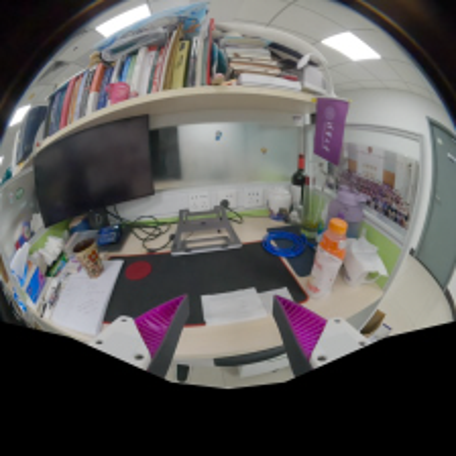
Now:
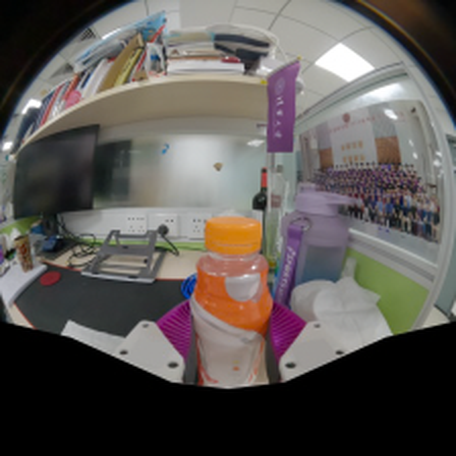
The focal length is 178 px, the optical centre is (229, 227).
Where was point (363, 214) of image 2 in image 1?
[370, 204]
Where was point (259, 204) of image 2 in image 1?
[298, 181]
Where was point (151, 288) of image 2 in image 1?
[243, 251]
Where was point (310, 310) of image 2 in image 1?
[349, 251]
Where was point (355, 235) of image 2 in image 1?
[365, 214]
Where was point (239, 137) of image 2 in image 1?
[279, 127]
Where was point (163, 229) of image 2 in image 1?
[225, 202]
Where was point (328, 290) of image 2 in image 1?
[355, 243]
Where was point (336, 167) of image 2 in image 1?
[358, 174]
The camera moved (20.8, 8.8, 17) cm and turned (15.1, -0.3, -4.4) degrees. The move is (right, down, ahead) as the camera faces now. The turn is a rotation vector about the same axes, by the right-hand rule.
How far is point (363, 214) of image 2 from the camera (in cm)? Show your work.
In image 1: (370, 204)
Lens distortion: too large to triangulate
Estimated depth ≈ 21.1 cm
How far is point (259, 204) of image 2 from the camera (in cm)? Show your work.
In image 1: (298, 181)
Lens distortion: too large to triangulate
Estimated depth ≈ 55.2 cm
